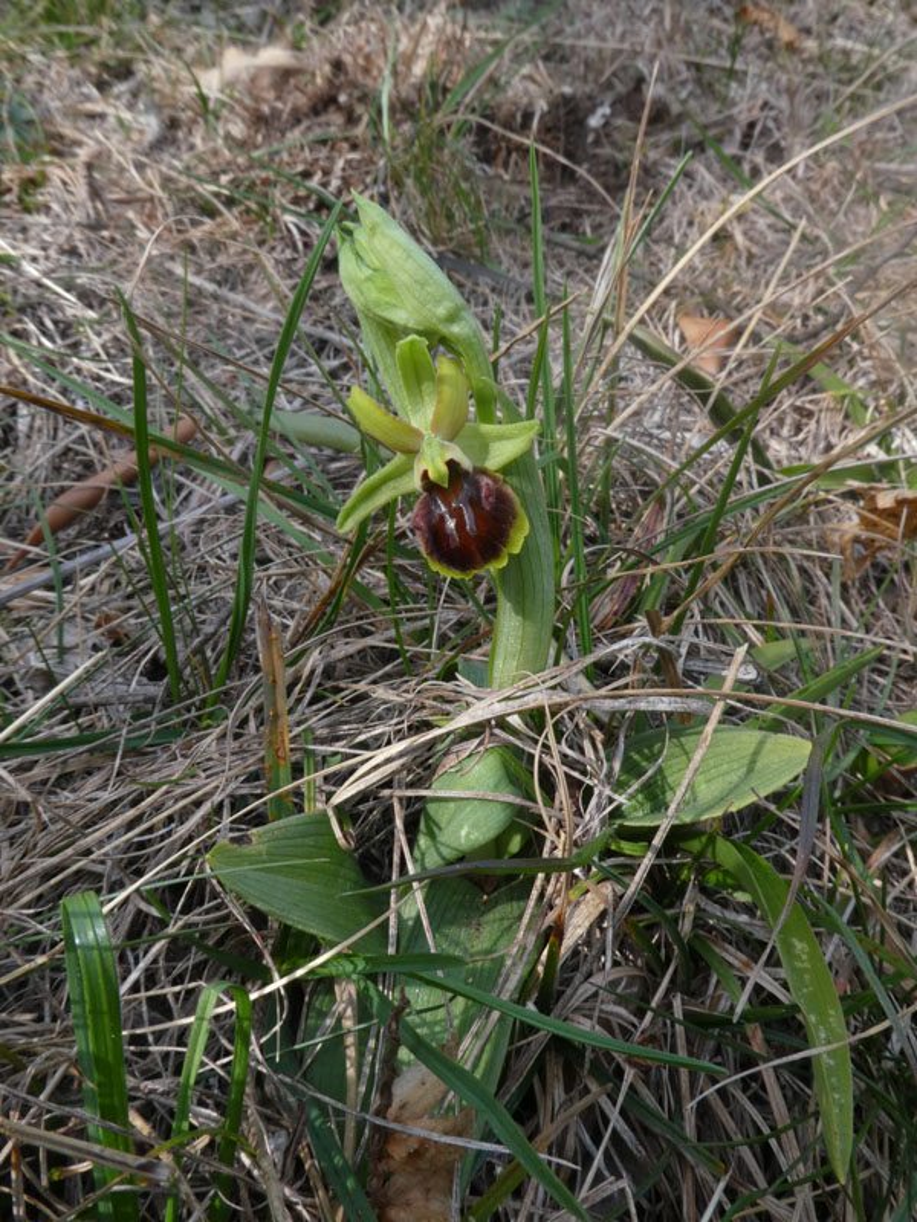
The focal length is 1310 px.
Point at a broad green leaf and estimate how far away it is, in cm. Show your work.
Location: (803, 989)
Edge pixels: (738, 842), (845, 1175)
Size in pixels = √((845 − 738)² + (1175 − 842)²) = 350 px
Physical size ≈ 3.6 cm
Depth = focal length × physical size / size in pixels = 1310 × 3.6 / 350 = 13.5 cm
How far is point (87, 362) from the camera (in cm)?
23.3
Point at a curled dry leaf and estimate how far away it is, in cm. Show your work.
Location: (251, 67)
Edge pixels: (197, 80), (304, 55)
Size in pixels = √((304 − 197)² + (80 − 55)²) = 110 px
Physical size ≈ 2.4 cm
Depth = focal length × physical size / size in pixels = 1310 × 2.4 / 110 = 28.6 cm
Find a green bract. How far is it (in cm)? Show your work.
Location: (408, 303)
Edge pixels: (353, 193), (491, 422)
Size in pixels = √((491 − 353)² + (422 − 193)²) = 267 px
Physical size ≈ 3.0 cm
Depth = focal length × physical size / size in pixels = 1310 × 3.0 / 267 = 14.7 cm
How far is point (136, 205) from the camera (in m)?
0.27
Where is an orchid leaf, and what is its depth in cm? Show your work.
Location: (716, 776)
Edge pixels: (619, 785), (807, 755)
Size in pixels = √((807 − 619)² + (785 − 755)²) = 190 px
Physical size ≈ 2.2 cm
Depth = focal length × physical size / size in pixels = 1310 × 2.2 / 190 = 15.2 cm
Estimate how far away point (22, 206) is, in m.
0.26
